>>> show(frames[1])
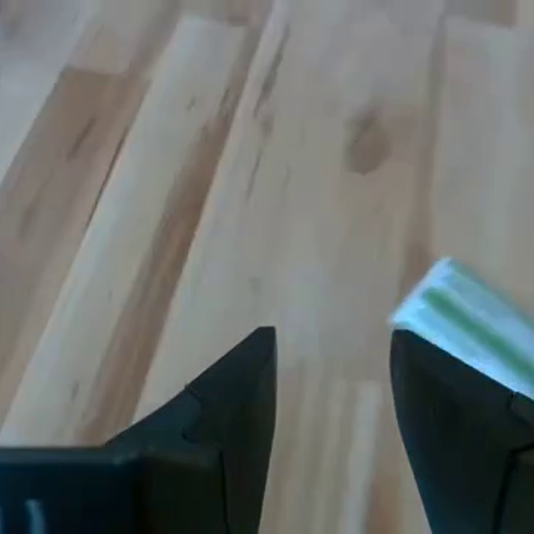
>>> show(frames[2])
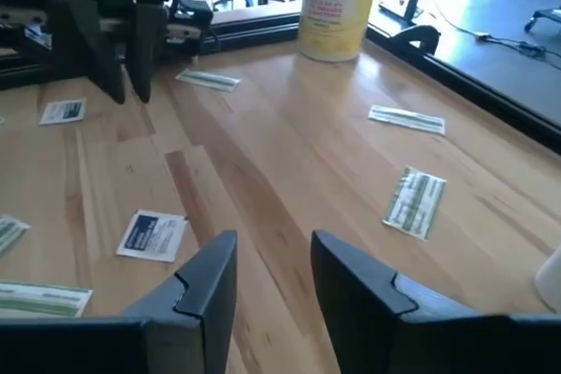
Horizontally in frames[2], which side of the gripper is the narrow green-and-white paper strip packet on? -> right
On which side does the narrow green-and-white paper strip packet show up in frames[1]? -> right
